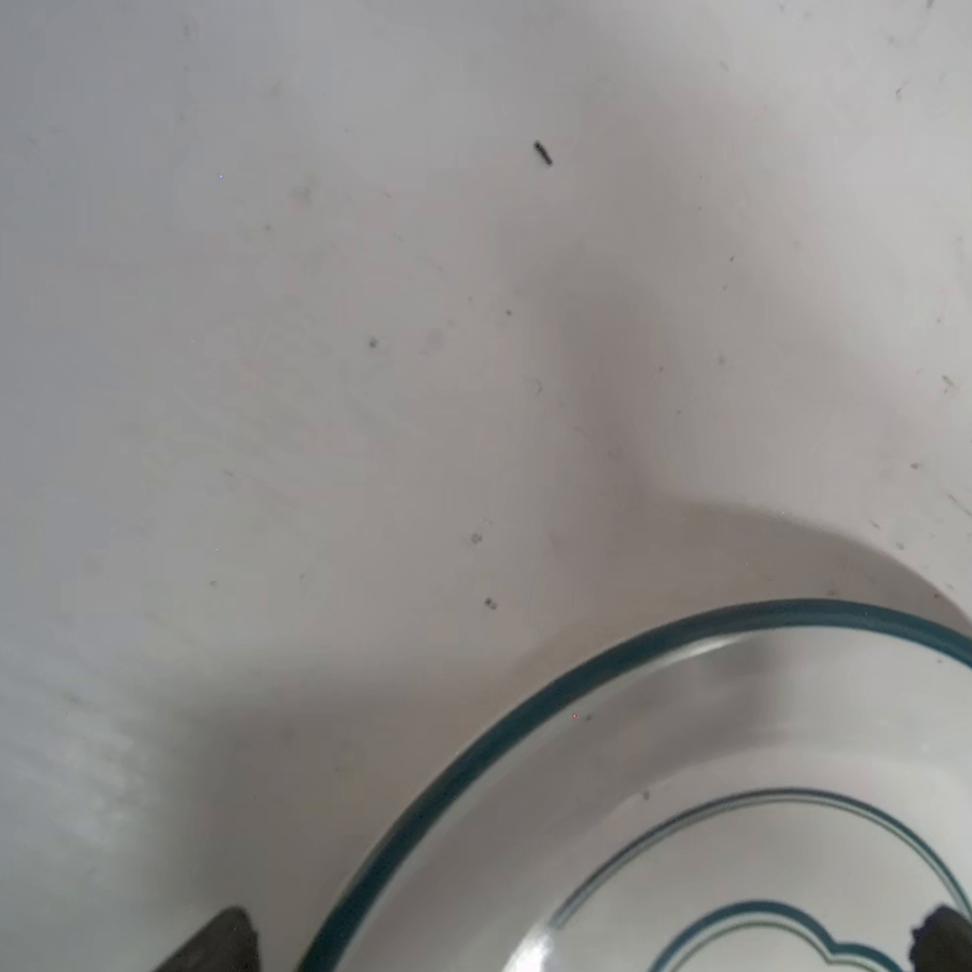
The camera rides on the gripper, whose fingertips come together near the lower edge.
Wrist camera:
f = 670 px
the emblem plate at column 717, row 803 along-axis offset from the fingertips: 2.9 cm
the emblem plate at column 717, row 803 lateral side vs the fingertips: right
